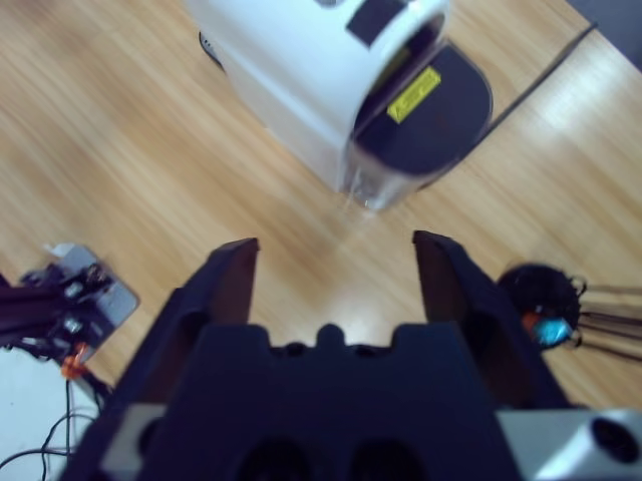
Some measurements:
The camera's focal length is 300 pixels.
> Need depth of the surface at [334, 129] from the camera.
Its depth is about 22.3cm.
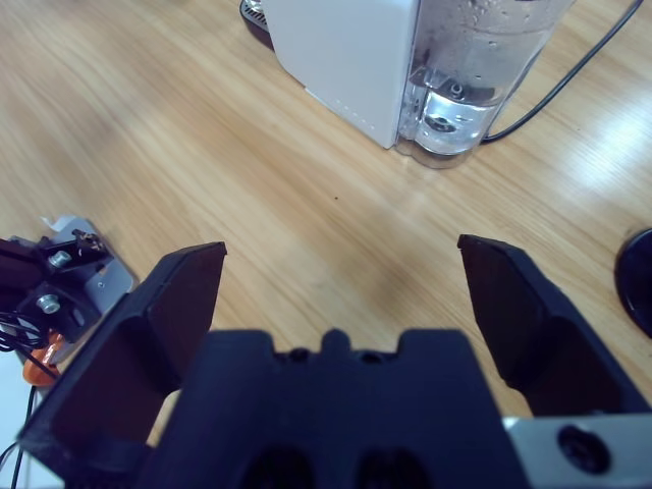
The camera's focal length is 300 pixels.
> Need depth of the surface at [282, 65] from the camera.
Its depth is about 34.5cm.
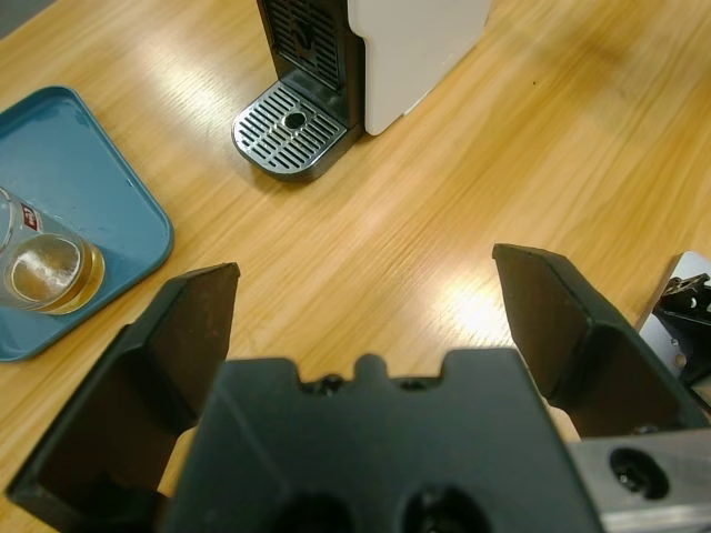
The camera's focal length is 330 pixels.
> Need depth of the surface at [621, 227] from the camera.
Its depth is about 28.8cm.
